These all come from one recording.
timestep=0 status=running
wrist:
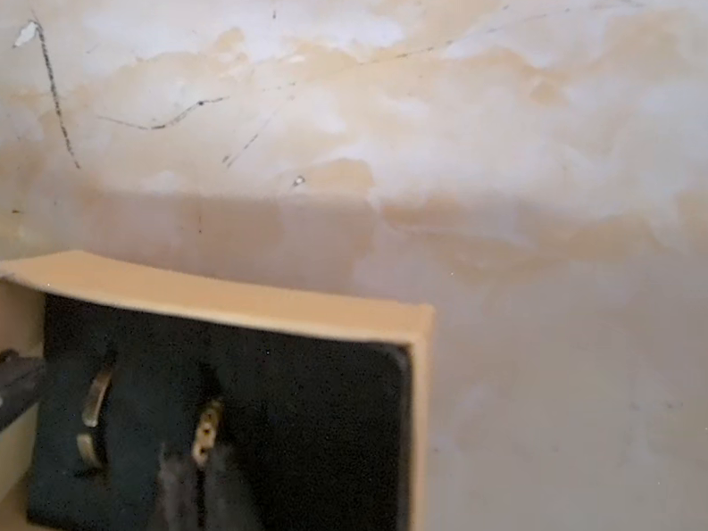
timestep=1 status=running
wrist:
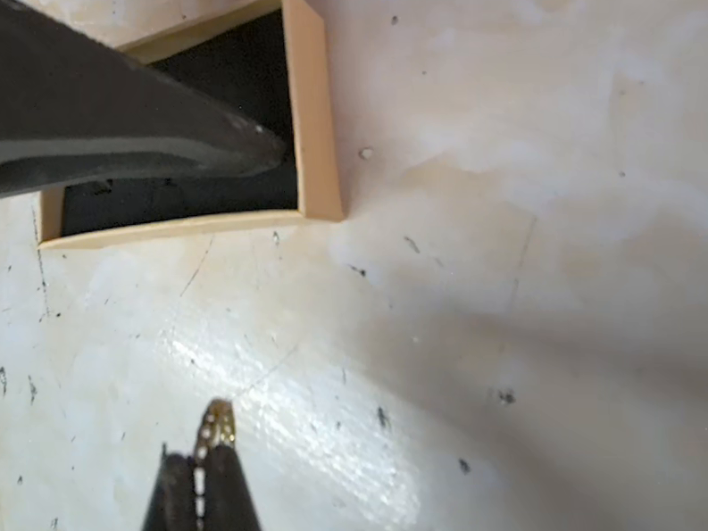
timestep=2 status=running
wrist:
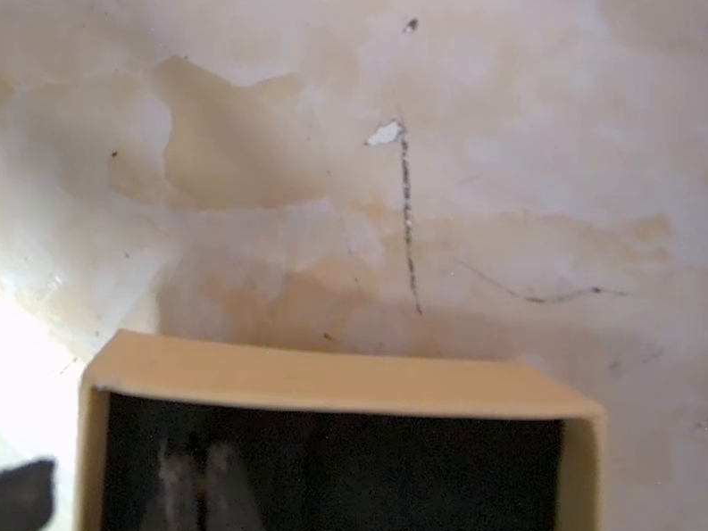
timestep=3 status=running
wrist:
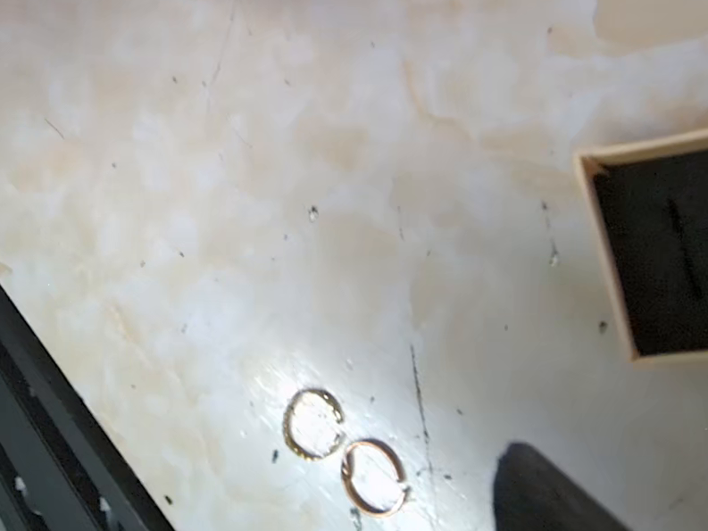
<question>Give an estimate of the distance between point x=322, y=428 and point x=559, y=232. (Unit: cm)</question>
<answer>Close to 9.2 cm.</answer>
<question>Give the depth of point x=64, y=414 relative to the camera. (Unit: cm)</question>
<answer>Roughly 25.5 cm.</answer>
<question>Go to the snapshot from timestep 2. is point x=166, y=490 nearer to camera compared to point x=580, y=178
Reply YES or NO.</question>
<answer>YES.</answer>
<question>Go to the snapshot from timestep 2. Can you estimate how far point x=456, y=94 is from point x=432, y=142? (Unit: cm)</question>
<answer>approx 1.0 cm</answer>
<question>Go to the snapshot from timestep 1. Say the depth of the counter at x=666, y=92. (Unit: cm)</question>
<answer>Around 12.7 cm.</answer>
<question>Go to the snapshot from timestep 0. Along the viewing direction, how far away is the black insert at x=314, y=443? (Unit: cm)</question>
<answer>About 10.4 cm from the camera.</answer>
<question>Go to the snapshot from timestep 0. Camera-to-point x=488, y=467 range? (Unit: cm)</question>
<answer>It's 13.3 cm away.</answer>
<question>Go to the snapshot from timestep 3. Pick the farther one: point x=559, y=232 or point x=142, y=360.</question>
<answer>That would be point x=142, y=360.</answer>
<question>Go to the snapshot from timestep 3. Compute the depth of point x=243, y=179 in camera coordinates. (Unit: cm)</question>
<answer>It's 23.2 cm away.</answer>
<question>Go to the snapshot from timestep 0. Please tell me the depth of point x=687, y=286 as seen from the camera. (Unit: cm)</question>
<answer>Approximately 13.0 cm.</answer>
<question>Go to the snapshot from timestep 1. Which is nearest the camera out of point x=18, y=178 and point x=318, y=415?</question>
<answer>point x=18, y=178</answer>
